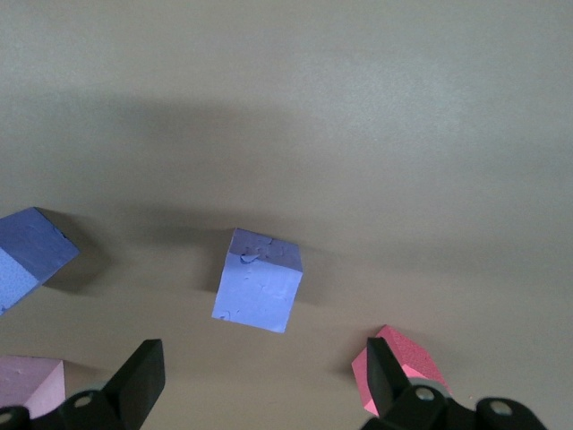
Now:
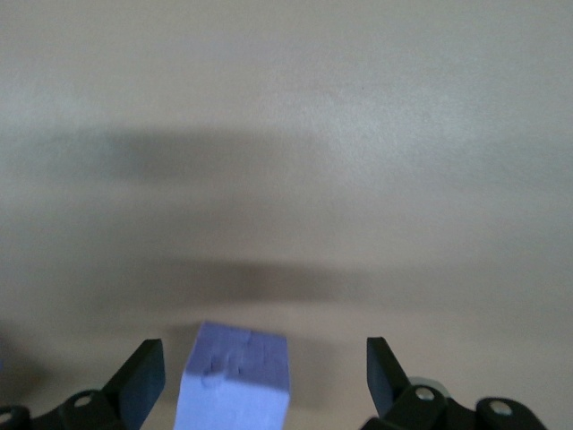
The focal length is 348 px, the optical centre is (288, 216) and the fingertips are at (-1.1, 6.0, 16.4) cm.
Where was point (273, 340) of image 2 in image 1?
[288, 245]
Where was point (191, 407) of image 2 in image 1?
[231, 275]
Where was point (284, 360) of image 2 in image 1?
[297, 256]
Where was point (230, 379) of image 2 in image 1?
[260, 260]
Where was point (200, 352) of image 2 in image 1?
[237, 243]
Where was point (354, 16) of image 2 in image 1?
out of view
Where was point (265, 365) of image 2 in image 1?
[284, 257]
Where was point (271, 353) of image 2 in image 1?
[287, 251]
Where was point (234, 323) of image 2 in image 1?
[259, 232]
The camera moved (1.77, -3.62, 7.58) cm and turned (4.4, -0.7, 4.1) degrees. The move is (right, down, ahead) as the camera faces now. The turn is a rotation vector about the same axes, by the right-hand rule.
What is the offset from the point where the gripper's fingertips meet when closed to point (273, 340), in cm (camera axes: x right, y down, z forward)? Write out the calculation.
Same point in image 1: (288, 245)
Lens distortion: small
Without the rotation = (288, 245) rotated by (-4.4, 0.7, -4.1) degrees = (295, 272)
Disparity in y = 272 - 340 = -68 px
Pixels from centre = 272 - 216 = 56 px
Depth = (focal length · move down - pixels from centre · move ahead) / disparity = (348 · (-3.62) - 56 · 7.58) / (-68) = (-1259.76 - 424.48) / (-68) = -1684.24 / (-68) = 24.8 cm
Right of the camera = (x - centre x) · depth / focal length = (273 - 288) · 24.8 / 348 = -1.1 cm
Down from the camera = (y - centre y) · depth / focal length = (340 - 216) · 24.8 / 348 = 8.8 cm
From the fingertips = (right, down, depth) - fingertips = (-1.1, 8.8, 24.8) - (-1.1, 6.0, 16.4) = (0.0, 2.8, 8.4) cm
Between the fingers? no
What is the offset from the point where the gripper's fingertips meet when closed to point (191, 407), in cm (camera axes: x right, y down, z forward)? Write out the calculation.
Same point in image 1: (231, 275)
Lens distortion: small
Without the rotation = (231, 275) rotated by (-4.4, 0.7, -4.1) degrees = (240, 307)
Disparity in y = 307 - 407 = -100 px
Pixels from centre = 307 - 216 = 91 px
Depth = (focal length · move down - pixels from centre · move ahead) / disparity = (348 · (-3.62) - 91 · 7.58) / (-100) = (-1259.76 - 689.78) / (-100) = -1949.54 / (-100) = 19.5 cm
Right of the camera = (x - centre x) · depth / focal length = (191 - 288) · 19.5 / 348 = -5.4 cm
Down from the camera = (y - centre y) · depth / focal length = (407 - 216) · 19.5 / 348 = 10.7 cm
From the fingertips = (right, down, depth) - fingertips = (-5.4, 10.7, 19.5) - (-1.1, 6.0, 16.4) = (-4.3, 4.7, 3.1) cm
Between the fingers? no
